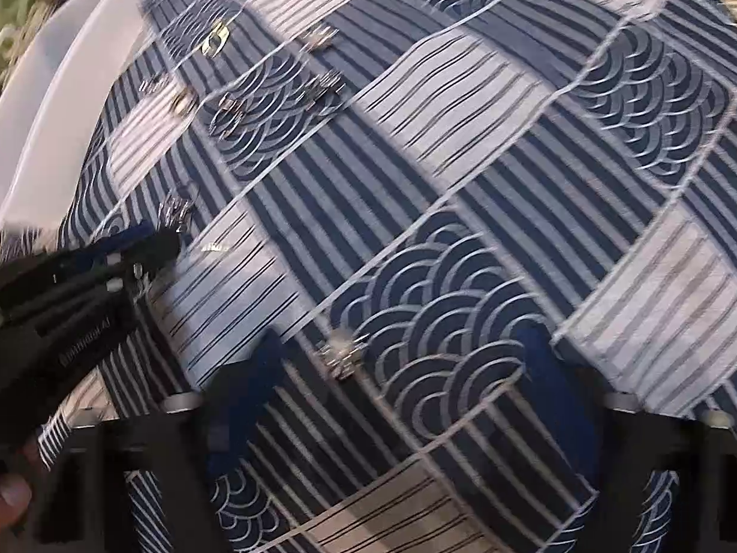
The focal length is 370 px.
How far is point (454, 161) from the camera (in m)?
0.161
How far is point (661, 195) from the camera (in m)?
0.133
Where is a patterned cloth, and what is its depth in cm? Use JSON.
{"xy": [546, 140], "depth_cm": 15.6}
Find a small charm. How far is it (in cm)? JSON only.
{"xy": [343, 354], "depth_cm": 14.1}
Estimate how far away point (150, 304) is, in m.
0.165
